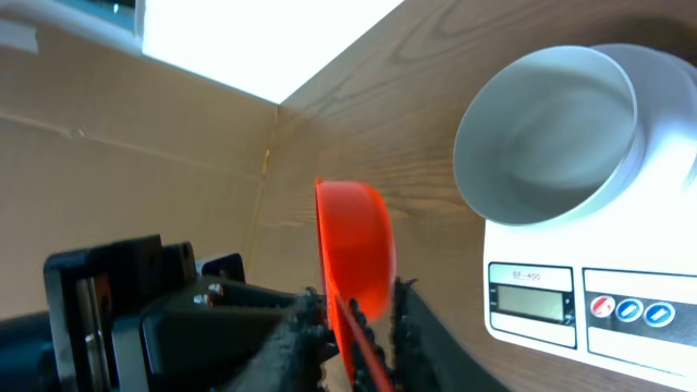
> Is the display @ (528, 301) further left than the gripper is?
no
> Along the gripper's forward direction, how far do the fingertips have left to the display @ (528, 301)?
Looking down the gripper's axis, the fingertips are behind the display @ (528, 301) by 0.139 m.
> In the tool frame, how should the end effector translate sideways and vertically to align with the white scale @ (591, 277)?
The alignment correction needed for the white scale @ (591, 277) in the end effector's frame is 0.164 m to the right and 0.076 m down.
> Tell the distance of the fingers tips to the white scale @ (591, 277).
The white scale @ (591, 277) lies roughly 0.217 m from the fingertips.
